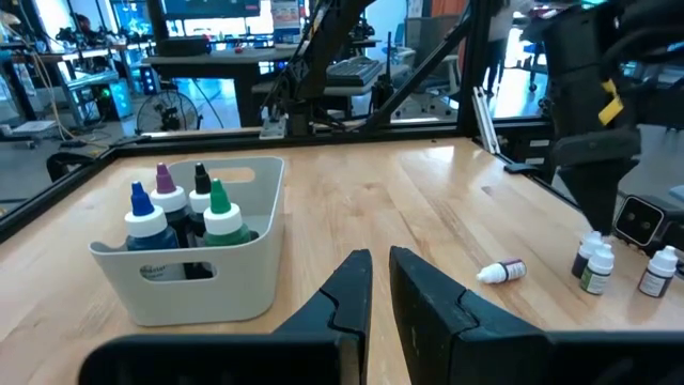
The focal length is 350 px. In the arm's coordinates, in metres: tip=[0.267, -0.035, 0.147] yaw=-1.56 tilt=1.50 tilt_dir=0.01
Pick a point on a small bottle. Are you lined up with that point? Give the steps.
Small bottle: at (507, 271)
Spot straight below the gripper: below the picture
Error right in the picture ≈ 0.138 m
Error up in the picture ≈ 0.173 m
Picture right, in the arm's axes = (cos(yaw), sin(yaw)) = (cos(-1.56), sin(-1.56)) = (0.011, -1.000)
Picture up, in the arm's axes = (-sin(yaw), cos(yaw)) = (1.000, 0.011)
Move = error right × picture right + error up × picture up = 0.138 × (0.011, -1.000) + 0.173 × (1.000, 0.011) = (0.175, -0.136) m
New position = tip + move = (0.267, -0.035) + (0.175, -0.136) = (0.442, -0.171) m
Distance to move = √(0.175² + (-0.136)²) = 0.222 m
Lined up (within 0.02 m)? 0.222 ≥ 0.02, so no
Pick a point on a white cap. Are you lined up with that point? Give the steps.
White cap: at (148, 225)
Spot straight below the gripper: below the picture
Error right in the picture ≈ -0.158 m
Error up in the picture ≈ 0.132 m
Picture right, in the arm's axes = (cos(yaw), sin(yaw)) = (cos(-1.56), sin(-1.56)) = (0.011, -1.000)
Picture up, in the arm's axes = (-sin(yaw), cos(yaw)) = (1.000, 0.011)
Move = error right × picture right + error up × picture up = -0.158 × (0.011, -1.000) + 0.132 × (1.000, 0.011) = (0.130, 0.159) m
New position = tip + move = (0.267, -0.035) + (0.130, 0.159) = (0.397, 0.124) m
Distance to move = √(0.130² + 0.159²) = 0.205 m
Lined up (within 0.02 m)? 0.205 ≥ 0.02, so no
